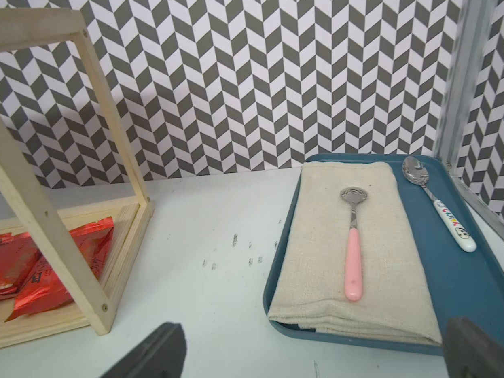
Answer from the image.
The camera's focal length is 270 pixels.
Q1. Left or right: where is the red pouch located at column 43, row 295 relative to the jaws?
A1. left

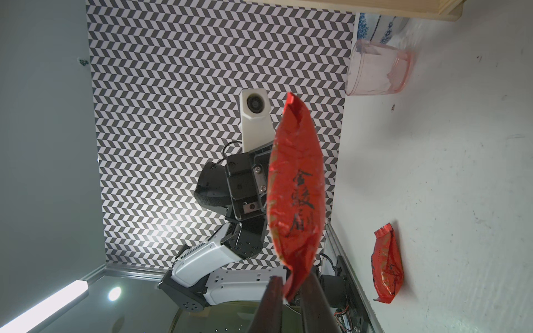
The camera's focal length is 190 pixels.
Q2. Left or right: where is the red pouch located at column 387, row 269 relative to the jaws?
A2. right

